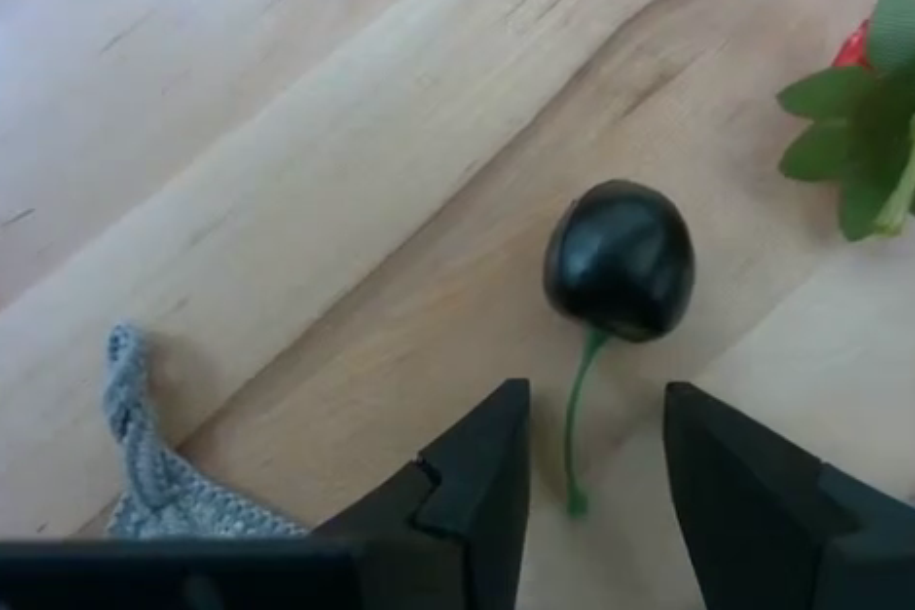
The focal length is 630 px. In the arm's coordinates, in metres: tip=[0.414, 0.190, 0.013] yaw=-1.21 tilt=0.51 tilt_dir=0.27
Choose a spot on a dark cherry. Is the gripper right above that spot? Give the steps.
Dark cherry: at (622, 260)
Where the gripper would land: (598, 408)
Gap right in the picture ≈ 0.002 m
Gap up in the picture ≈ 0.023 m
Picture right, in the arm's axes = (cos(yaw), sin(yaw)) = (cos(-1.21), sin(-1.21)) = (0.353, -0.936)
Picture up, in the arm's axes = (-sin(yaw), cos(yaw)) = (0.936, 0.353)
Move = gap right · picture right + gap up · picture up = 0.002 · (0.353, -0.936) + 0.023 · (0.936, 0.353) = (0.022, 0.006) m
New position = tip + move = (0.414, 0.190) + (0.022, 0.006) = (0.436, 0.196) m
Distance to move = √(0.022² + 0.006²) = 0.023 m
Lined up (within 0.02 m)? 0.023 ≥ 0.02, so no
